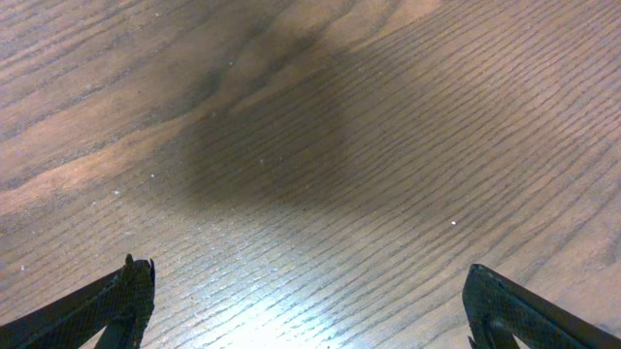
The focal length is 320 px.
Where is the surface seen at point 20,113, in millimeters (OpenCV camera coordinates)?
(-158, -33, 171)

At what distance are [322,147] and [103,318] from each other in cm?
12.8

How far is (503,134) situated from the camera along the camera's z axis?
0.183 m

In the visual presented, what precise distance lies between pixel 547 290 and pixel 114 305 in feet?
0.696

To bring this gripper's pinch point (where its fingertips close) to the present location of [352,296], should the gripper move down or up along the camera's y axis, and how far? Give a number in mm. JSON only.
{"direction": "down", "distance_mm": 32}

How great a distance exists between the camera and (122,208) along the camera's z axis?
169 millimetres

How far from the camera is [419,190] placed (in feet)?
0.584

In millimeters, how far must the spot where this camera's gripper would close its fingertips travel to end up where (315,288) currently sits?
81

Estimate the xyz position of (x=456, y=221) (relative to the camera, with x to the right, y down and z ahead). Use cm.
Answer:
(8.4, 2.7, 17.7)

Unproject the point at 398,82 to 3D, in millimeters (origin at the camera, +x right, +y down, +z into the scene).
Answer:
(53, -53, 183)

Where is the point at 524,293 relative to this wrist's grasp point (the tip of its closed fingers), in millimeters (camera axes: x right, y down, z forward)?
(52, -6, -21)

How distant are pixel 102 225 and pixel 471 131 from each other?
21.3cm

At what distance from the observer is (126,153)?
0.172 metres

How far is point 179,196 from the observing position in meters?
0.171

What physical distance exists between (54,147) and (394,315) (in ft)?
0.680

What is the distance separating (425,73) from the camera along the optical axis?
18.4cm

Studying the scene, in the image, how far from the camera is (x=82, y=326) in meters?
0.067

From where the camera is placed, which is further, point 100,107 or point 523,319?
point 100,107

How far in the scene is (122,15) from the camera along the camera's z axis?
179 mm

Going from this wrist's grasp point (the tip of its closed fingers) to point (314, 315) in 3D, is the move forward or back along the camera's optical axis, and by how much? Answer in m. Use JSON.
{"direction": "forward", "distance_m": 0.075}

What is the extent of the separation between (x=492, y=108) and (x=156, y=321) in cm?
22.3

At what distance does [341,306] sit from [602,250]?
0.155m

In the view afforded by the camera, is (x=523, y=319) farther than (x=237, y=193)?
No

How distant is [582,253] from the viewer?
0.589 ft
